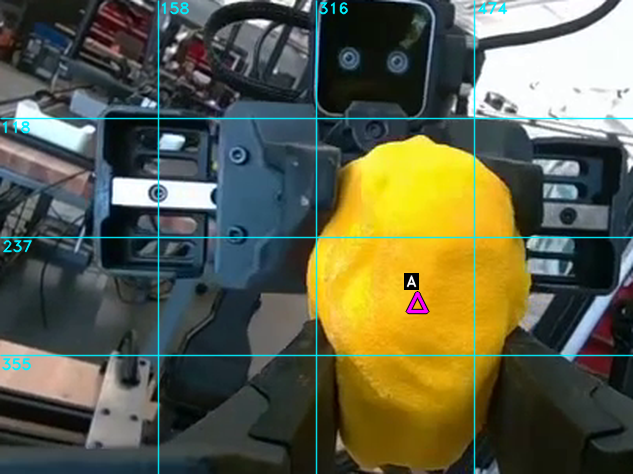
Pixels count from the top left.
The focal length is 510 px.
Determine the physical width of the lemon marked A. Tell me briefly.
38 mm
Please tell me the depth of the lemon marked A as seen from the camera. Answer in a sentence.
The depth is 86 mm.
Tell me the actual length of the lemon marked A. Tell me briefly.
Around 62 mm long.
